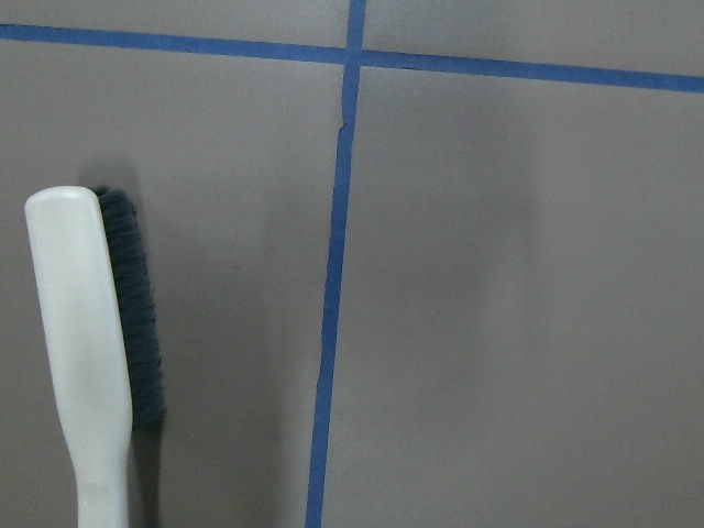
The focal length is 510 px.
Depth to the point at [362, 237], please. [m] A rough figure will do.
0.32
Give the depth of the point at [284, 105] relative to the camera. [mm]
320
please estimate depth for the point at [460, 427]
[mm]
323
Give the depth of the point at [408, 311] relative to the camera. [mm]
323
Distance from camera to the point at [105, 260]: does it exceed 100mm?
yep
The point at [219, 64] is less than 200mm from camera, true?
nope
